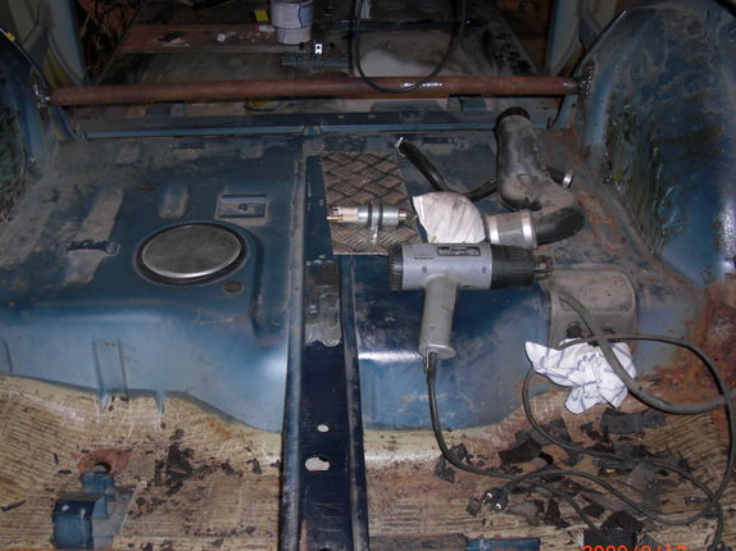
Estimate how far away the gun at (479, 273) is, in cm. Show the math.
Edge pixels: (388, 267), (552, 267)
Real size ≈ 23.5 cm
Apparent size = 552 - 388 = 164 px
Focal length ≈ 850 px
Depth = focal length × real size / apparent size = 850 × 23.5 / 164 = 121.8 cm
